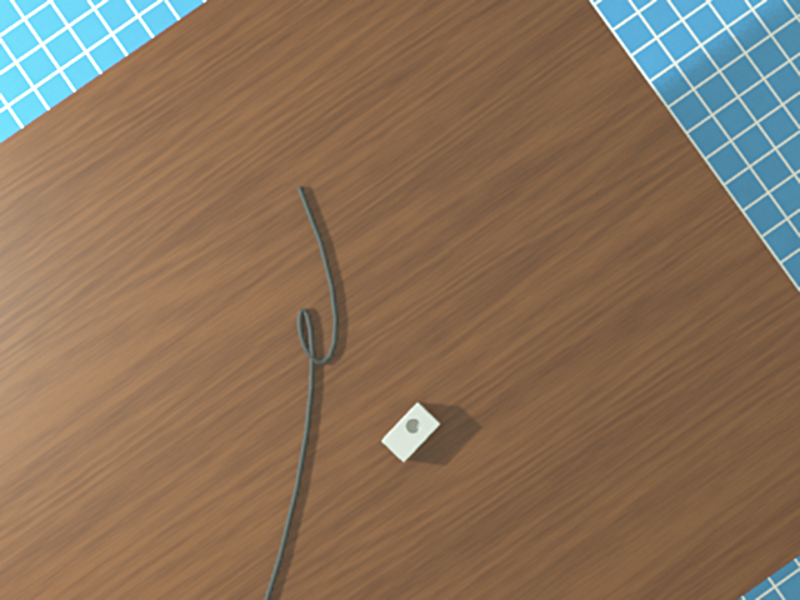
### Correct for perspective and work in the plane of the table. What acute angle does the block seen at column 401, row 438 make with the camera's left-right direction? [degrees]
46

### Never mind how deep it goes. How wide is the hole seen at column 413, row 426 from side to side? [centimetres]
1.7

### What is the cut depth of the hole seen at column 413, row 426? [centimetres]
0.7

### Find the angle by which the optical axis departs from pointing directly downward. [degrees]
2

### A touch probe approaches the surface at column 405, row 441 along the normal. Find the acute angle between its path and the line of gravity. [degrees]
0

